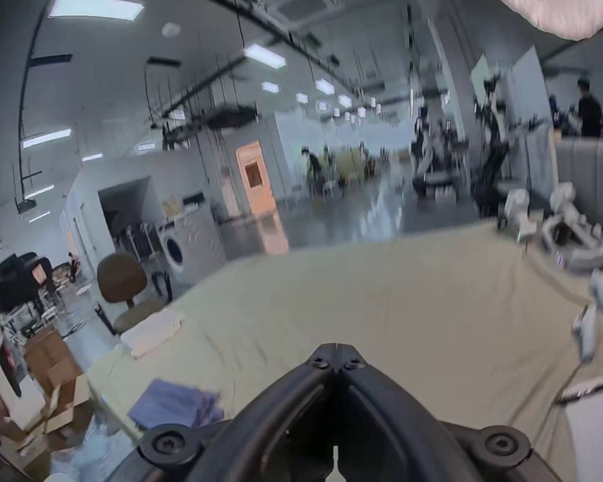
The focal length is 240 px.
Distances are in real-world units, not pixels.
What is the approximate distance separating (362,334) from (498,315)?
341 millimetres

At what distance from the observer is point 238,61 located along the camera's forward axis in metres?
4.188

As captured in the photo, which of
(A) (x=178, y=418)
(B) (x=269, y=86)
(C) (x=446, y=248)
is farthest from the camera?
(B) (x=269, y=86)

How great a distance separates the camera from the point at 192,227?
8.795 feet

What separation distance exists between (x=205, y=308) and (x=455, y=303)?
3.048 ft

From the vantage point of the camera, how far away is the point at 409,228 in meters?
2.563

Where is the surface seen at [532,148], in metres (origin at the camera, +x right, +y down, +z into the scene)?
(2.860, -1.211, 1.897)

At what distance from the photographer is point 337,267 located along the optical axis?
97.0 centimetres

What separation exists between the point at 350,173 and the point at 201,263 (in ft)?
17.492

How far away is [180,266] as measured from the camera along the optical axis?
279.8 centimetres

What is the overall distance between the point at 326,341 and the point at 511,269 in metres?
0.594

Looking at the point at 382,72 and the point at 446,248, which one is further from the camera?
the point at 382,72

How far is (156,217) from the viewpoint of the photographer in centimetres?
665.6

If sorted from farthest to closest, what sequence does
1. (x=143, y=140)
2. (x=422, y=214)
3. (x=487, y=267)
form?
(x=143, y=140) → (x=422, y=214) → (x=487, y=267)

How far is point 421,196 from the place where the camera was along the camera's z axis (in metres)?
3.695

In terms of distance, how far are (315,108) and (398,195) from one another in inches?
180.94

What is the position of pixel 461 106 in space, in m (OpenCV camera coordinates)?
(3.596, -3.199, 4.158)

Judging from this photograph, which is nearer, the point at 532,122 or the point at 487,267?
the point at 487,267

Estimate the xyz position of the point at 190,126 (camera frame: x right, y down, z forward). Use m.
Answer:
(-3.635, -3.559, 6.658)

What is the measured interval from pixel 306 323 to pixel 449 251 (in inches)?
23.33

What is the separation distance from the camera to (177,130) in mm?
6500

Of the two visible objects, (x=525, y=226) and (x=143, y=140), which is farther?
(x=143, y=140)

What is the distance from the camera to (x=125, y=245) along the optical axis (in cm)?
600.5
